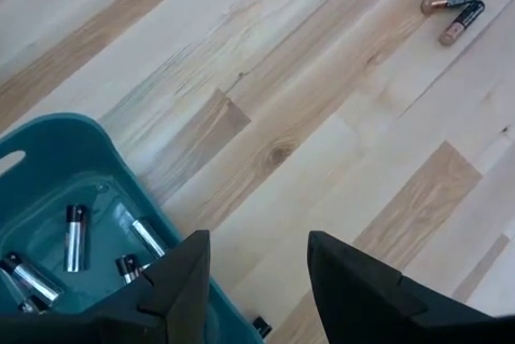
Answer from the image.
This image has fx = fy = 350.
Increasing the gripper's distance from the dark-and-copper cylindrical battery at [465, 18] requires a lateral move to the left.
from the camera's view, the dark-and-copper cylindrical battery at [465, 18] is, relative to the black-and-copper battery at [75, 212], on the right.
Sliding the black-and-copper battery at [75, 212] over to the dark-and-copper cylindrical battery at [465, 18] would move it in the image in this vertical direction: up.
